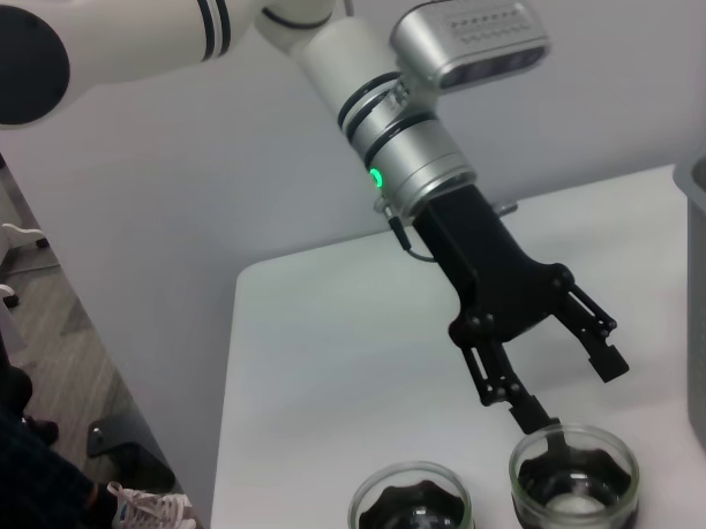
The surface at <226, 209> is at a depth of seventy-nine centimetres.
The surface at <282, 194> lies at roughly seventy-eight centimetres from the camera.
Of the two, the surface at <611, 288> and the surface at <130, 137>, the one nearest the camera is the surface at <611, 288>.
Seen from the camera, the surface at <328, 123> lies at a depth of seventy-four centimetres.
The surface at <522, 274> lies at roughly forty-three centimetres from the camera.
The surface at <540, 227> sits seventy-three centimetres from the camera.
